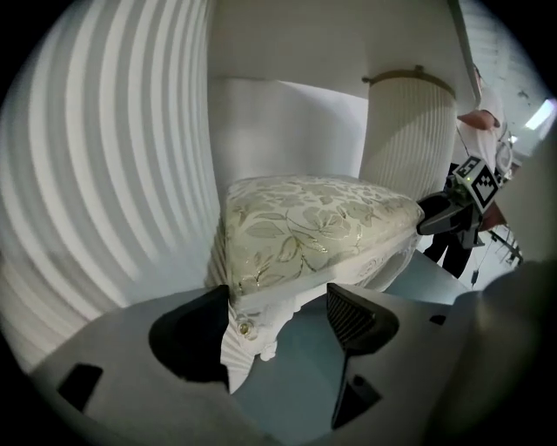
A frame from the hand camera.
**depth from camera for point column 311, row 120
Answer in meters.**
0.457 m.

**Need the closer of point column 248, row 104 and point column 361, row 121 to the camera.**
Point column 248, row 104 is in front.

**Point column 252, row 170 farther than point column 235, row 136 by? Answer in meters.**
About 0.090 m further away.

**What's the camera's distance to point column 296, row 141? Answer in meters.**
Somewhere near 0.485 m.

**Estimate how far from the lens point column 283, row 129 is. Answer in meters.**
I'd say 0.438 m.

